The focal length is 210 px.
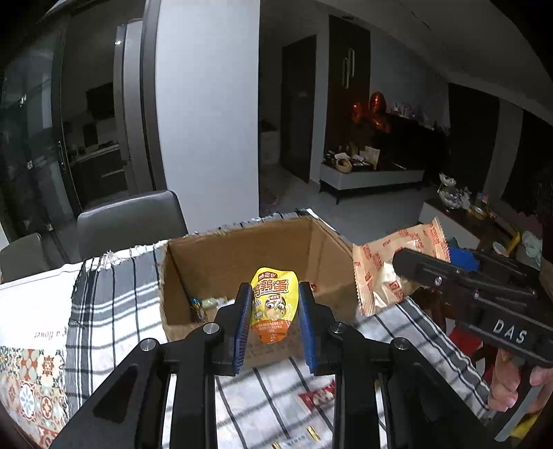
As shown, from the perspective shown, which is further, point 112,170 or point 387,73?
point 112,170

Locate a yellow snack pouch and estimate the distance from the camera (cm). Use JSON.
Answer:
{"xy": [274, 304], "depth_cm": 11.5}

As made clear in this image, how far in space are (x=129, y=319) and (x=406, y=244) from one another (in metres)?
0.444

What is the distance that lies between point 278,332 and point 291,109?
10.782ft

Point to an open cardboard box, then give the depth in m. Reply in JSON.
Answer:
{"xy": [242, 249], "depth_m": 0.318}

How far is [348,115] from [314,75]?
68.6 centimetres

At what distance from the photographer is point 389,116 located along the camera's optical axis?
7.213ft

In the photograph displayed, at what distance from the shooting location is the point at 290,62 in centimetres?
236.4

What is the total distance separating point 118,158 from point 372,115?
135.79 inches

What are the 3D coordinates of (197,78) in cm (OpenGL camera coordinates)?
(-42.1, 86.0, -87.3)

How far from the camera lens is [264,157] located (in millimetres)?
3360

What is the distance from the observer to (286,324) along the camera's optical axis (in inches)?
4.31

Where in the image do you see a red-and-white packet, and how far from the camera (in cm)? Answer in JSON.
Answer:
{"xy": [318, 397], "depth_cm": 21.6}

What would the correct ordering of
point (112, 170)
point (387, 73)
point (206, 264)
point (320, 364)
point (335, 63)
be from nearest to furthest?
point (320, 364) < point (206, 264) < point (335, 63) < point (387, 73) < point (112, 170)

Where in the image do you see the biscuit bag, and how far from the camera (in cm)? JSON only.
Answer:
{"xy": [387, 269], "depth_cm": 13.1}

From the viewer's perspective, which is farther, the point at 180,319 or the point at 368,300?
the point at 180,319

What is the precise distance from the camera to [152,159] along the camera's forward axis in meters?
1.031

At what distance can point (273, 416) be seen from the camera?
0.683ft

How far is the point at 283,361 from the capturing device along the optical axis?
282 mm

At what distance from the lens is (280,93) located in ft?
9.491

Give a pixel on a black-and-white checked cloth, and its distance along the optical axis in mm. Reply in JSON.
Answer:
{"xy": [114, 301], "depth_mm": 344}

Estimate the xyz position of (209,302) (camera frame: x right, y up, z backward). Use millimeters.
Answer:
(-114, -119, -349)
